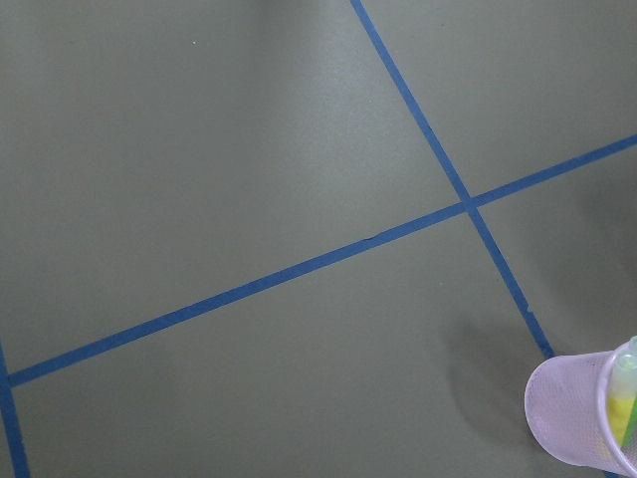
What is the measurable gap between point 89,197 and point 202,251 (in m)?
0.11

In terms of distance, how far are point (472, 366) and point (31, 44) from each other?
1.615 ft

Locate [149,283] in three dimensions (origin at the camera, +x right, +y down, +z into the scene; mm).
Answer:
(-137, 34, 375)

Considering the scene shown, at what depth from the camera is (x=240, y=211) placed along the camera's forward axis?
0.40 metres

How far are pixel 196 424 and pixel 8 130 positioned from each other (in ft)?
0.99

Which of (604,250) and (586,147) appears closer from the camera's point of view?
(604,250)

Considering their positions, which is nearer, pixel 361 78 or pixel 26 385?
pixel 26 385

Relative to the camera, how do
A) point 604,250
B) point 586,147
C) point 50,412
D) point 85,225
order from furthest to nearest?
point 586,147 > point 604,250 > point 85,225 > point 50,412

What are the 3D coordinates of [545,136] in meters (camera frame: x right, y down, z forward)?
(0.219, -0.100, 0.445)

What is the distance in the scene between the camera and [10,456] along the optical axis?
0.33 metres

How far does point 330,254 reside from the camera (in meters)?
0.39

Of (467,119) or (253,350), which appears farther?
(467,119)

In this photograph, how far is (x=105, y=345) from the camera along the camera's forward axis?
358 millimetres

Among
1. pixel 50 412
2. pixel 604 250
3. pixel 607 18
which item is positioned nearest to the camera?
pixel 50 412

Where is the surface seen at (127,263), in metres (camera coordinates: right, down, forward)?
(-0.156, 0.018, 0.379)

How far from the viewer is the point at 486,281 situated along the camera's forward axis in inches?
15.63

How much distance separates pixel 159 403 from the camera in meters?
0.35

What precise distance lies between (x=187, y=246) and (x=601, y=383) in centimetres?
31.3

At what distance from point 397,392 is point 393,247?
120 mm

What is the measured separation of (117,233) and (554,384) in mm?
362

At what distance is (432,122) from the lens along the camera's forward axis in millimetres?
440

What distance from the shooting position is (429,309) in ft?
1.27

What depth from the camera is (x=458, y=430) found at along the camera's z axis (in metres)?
0.36
